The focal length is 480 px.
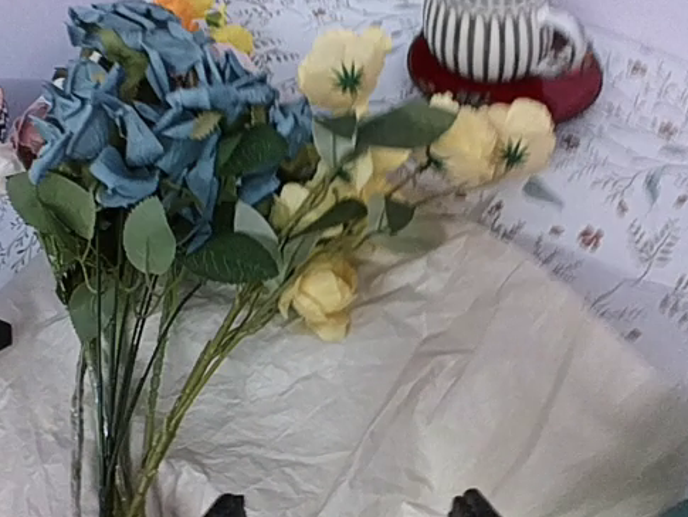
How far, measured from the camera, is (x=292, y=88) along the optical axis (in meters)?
0.398

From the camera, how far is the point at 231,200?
0.294m

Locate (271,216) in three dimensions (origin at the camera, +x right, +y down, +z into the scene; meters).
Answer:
(-0.043, -0.025, 0.283)

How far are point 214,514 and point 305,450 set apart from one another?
18.3 cm

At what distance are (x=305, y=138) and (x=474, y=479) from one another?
0.215 m

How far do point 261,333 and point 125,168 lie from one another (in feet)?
0.416

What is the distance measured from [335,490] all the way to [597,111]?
0.327 meters

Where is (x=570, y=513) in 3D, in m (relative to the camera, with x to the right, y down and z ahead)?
(0.118, 0.131, 0.207)

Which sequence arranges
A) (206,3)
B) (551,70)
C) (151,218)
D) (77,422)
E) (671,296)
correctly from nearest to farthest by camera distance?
(151,218), (671,296), (77,422), (551,70), (206,3)

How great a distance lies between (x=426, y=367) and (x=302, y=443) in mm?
82

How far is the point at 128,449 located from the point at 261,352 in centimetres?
10.6

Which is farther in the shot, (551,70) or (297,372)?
(551,70)

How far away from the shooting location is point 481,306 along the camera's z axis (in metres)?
0.274

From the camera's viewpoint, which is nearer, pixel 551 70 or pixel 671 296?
pixel 671 296

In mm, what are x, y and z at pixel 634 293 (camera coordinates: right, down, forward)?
(179, 21, 260)

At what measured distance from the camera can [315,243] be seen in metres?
0.268

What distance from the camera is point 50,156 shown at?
214mm

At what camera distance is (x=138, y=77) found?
25.5 cm

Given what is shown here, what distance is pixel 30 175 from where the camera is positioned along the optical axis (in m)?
0.216

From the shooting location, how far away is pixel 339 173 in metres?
0.271

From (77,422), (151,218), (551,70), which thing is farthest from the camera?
(551,70)

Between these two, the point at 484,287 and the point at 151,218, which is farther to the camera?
the point at 484,287

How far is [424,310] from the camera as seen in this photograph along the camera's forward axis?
0.920 ft
